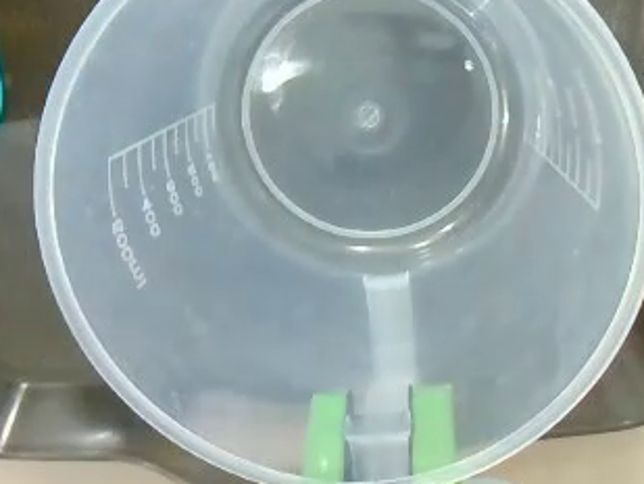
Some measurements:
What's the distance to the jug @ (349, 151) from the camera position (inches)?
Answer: 8.3 in.
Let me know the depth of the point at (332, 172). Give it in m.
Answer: 0.212 m.
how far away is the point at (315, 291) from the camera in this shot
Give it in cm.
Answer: 18.1 cm.
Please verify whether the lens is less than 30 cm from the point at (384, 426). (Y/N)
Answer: Y.
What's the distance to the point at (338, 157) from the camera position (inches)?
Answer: 8.3 in.
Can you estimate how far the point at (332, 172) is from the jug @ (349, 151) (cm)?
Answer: 0.7 cm.
